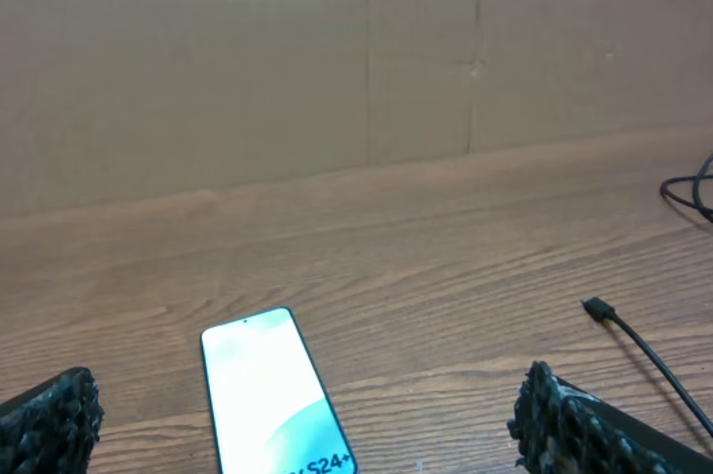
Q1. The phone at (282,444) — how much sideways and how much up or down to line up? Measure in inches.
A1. 0.7 left, then 6.0 down

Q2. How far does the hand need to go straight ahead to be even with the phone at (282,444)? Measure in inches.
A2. 4.3

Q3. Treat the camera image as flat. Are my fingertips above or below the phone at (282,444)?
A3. above

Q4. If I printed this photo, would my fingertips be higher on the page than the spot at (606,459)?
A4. yes

